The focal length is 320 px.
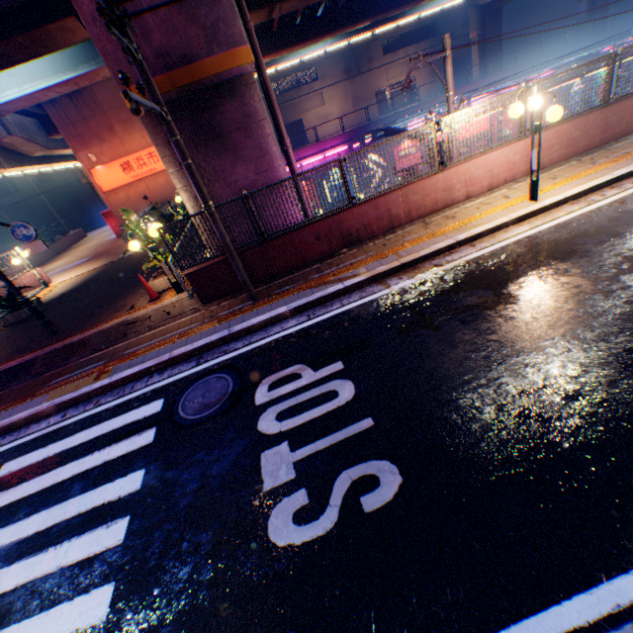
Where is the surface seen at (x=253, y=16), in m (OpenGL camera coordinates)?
(-2.94, 14.03, -14.80)

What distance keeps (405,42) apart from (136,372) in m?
56.8

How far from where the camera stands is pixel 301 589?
2.94 m

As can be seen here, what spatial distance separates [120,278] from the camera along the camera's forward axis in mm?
13609

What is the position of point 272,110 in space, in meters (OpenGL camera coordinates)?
(-1.21, 5.65, -8.67)

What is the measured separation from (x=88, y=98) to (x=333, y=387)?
1026 inches

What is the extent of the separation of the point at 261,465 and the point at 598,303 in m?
5.37

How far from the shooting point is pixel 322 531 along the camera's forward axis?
3291 millimetres

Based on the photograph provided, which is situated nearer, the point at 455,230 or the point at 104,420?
the point at 104,420

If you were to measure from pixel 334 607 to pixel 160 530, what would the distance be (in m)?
2.34

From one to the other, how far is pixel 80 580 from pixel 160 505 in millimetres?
1020

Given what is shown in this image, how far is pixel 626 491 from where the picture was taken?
9.17 feet

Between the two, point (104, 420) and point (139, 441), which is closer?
point (139, 441)

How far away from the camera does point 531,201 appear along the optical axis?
7.63m

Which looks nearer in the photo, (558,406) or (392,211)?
(558,406)

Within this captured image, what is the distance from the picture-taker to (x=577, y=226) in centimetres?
655

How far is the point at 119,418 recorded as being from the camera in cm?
600

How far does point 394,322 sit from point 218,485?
3.80 meters

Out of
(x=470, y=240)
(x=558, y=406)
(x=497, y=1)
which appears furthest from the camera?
(x=497, y=1)

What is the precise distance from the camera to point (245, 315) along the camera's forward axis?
7.45m

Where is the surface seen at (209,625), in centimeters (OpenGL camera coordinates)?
(-100, -287, -294)

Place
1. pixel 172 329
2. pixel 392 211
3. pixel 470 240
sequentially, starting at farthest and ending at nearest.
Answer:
pixel 392 211 → pixel 172 329 → pixel 470 240

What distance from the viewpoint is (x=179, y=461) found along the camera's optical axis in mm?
4680
